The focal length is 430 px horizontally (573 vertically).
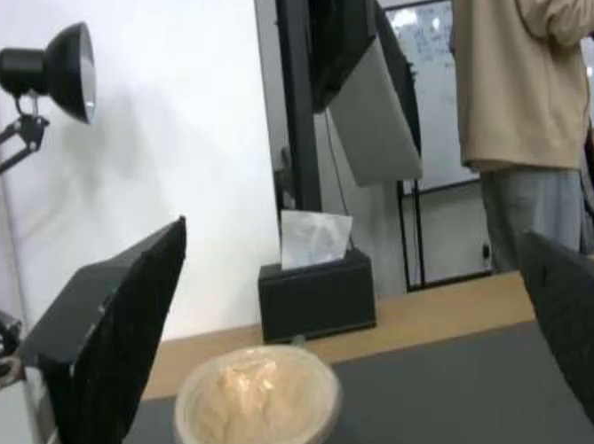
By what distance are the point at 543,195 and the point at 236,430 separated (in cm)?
112.6

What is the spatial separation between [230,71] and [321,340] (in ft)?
1.476

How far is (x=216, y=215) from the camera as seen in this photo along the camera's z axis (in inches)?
35.64

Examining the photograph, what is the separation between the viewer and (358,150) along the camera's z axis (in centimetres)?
216.3

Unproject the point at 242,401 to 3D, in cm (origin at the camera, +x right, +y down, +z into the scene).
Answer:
(-6.0, 15.0, 47.8)

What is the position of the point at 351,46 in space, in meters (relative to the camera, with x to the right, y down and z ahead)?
(0.113, -0.270, 0.892)

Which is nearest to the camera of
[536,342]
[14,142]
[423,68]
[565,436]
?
[565,436]

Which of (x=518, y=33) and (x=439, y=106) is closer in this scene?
(x=518, y=33)

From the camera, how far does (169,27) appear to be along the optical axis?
88.3 cm

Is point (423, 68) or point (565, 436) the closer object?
point (565, 436)

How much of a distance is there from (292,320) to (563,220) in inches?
36.86

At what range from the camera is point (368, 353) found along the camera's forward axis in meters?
0.651

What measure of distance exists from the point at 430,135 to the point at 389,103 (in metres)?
1.148

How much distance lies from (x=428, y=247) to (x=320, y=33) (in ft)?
7.507

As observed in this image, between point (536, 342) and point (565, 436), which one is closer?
point (565, 436)

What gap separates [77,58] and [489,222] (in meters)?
1.281

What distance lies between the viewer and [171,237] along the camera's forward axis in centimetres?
12.3

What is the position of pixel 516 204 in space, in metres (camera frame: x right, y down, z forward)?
(0.664, -0.041, 1.273)

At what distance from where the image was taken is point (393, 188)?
10.157 ft

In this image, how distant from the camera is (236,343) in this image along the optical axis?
0.813m

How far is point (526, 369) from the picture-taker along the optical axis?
0.522 m

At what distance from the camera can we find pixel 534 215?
1242 millimetres

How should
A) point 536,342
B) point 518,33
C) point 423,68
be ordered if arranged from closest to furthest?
point 536,342 → point 518,33 → point 423,68
